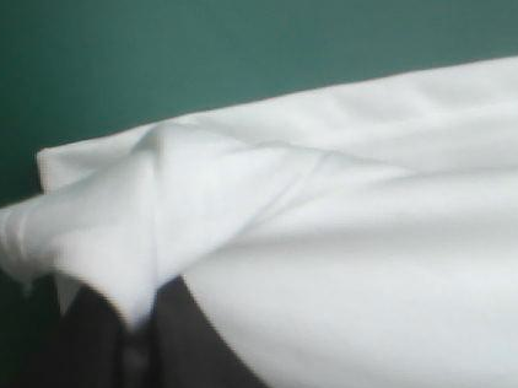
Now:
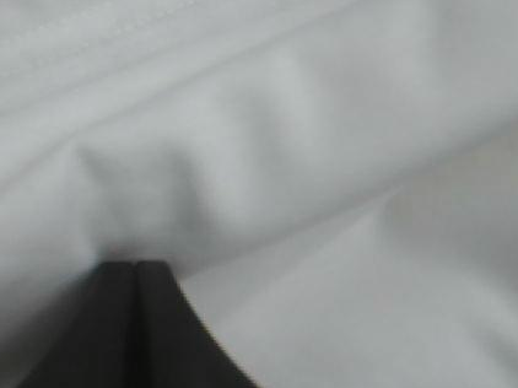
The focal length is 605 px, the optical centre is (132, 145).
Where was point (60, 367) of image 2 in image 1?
on the gripper
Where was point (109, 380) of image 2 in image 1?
on the gripper
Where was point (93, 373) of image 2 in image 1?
on the gripper
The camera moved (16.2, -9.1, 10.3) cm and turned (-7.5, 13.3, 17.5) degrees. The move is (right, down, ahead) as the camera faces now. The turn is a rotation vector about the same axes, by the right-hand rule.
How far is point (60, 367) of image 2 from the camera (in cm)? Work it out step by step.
Match in image 1: it moves with the camera, so can't triangulate
Estimated depth: about 8.0 cm
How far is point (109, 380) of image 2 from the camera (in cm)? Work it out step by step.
Match in image 1: it moves with the camera, so can't triangulate
Estimated depth: about 7.7 cm
